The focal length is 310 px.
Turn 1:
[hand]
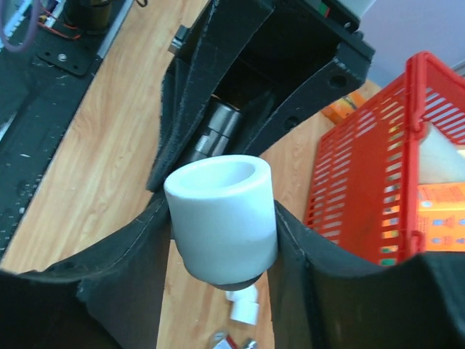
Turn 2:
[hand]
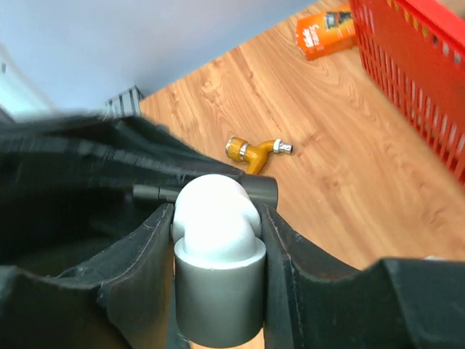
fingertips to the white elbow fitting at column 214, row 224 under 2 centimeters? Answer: No.
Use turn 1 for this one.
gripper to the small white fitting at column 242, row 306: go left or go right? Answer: Right.
